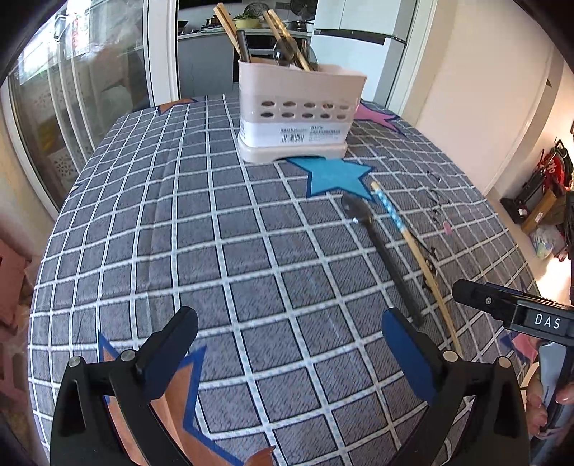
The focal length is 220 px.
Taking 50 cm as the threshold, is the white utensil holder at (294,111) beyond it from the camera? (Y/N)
N.
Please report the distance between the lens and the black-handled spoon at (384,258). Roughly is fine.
Roughly 20 cm.
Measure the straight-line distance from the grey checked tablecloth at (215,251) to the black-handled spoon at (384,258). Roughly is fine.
Roughly 16 cm.
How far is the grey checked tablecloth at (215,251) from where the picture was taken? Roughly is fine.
Roughly 19 cm.
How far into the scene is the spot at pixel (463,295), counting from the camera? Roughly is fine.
Roughly 13 cm.
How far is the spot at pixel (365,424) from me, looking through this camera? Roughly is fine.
Roughly 11 cm.
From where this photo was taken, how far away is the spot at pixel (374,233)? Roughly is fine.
Roughly 22 cm.
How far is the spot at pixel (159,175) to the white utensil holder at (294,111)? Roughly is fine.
Roughly 19 cm.
